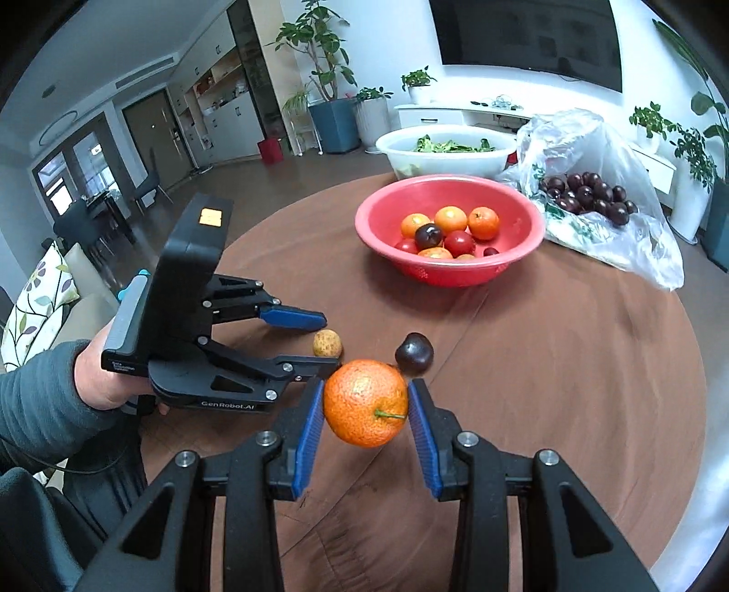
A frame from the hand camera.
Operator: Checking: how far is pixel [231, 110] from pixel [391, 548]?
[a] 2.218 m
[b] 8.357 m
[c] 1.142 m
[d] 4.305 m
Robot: d
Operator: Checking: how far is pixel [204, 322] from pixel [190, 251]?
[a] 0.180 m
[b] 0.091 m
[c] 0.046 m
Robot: b
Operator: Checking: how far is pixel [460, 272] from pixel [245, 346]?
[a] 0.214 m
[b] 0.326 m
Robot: a
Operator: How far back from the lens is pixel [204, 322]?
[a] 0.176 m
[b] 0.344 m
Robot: a
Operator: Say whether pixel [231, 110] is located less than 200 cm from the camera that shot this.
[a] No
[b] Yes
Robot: a
